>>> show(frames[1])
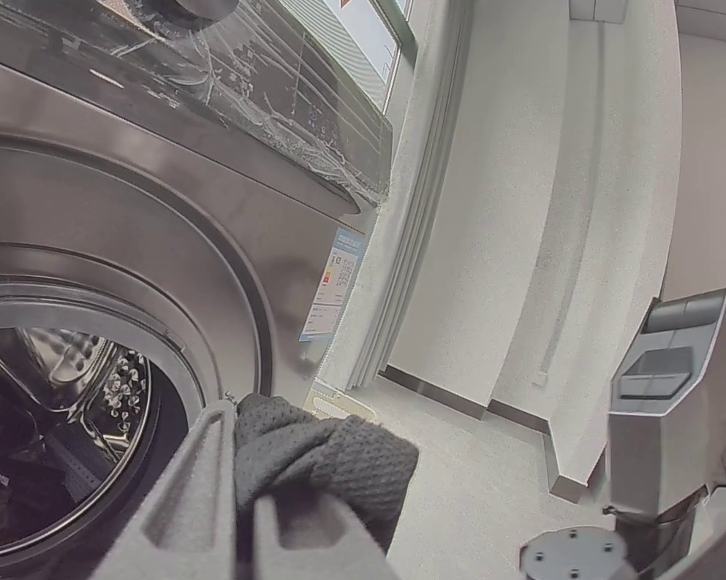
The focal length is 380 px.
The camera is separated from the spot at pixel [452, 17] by 1.99 m.
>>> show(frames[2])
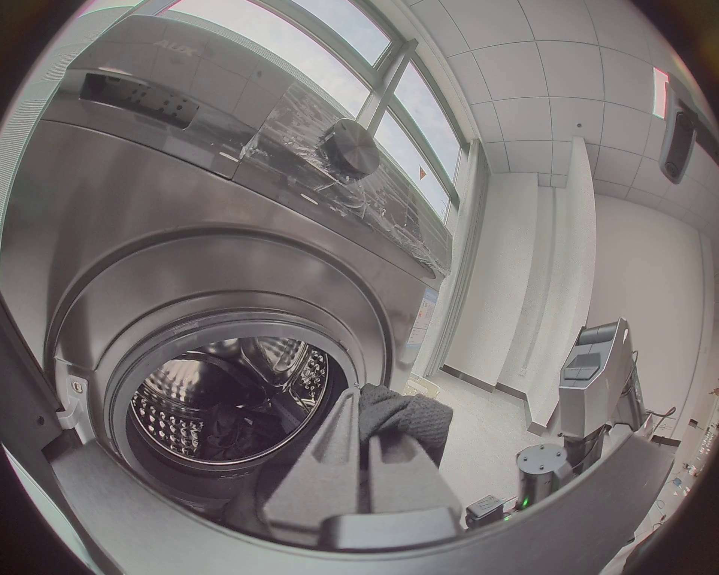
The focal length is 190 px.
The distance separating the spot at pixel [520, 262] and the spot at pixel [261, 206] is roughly 2.62 m.
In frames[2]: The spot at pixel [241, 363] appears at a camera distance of 0.41 m.
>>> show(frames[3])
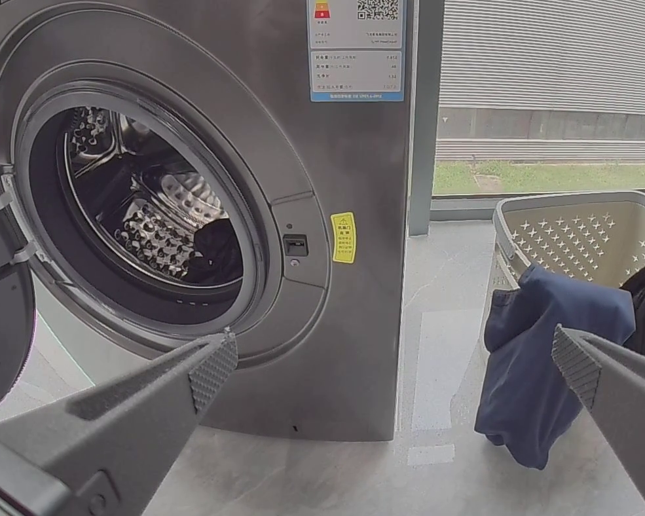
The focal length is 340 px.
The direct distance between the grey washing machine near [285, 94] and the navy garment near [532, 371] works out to 0.44 m.
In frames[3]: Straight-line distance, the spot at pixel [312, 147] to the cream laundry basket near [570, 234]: 0.61 m.
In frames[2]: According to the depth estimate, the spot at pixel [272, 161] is 0.12 m from the camera.
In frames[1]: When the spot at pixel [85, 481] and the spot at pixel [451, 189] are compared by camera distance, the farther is the spot at pixel [451, 189].
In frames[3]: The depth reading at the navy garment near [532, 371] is 0.40 m.
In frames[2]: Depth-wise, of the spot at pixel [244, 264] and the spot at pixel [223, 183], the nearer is the spot at pixel [223, 183].
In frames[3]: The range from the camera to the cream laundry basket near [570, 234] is 0.58 m.
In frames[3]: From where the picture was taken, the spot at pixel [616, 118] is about 0.84 m away.
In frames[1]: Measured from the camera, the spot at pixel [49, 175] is 0.12 m away.
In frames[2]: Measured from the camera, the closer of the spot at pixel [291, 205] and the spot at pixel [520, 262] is the spot at pixel [291, 205].
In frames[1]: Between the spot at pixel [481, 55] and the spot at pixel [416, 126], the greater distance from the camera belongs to the spot at pixel [481, 55].
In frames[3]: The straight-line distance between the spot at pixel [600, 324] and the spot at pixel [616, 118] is 1.02 m.
